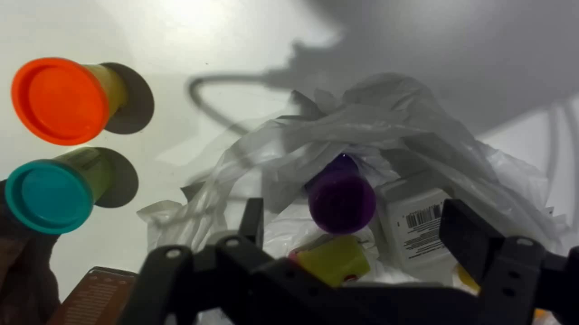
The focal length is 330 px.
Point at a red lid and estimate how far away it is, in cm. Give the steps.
Location: (59, 96)
Endpoints: (60, 58), (60, 144)
Size in pixels = 144 − 58 = 86 px
True size ≈ 5.0 cm
Distance = focal length × true size ÷ size in pixels = 330 × 5.0 ÷ 86 = 19.2 cm
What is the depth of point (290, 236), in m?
0.279
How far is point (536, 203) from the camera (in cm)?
27.9
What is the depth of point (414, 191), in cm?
24.9
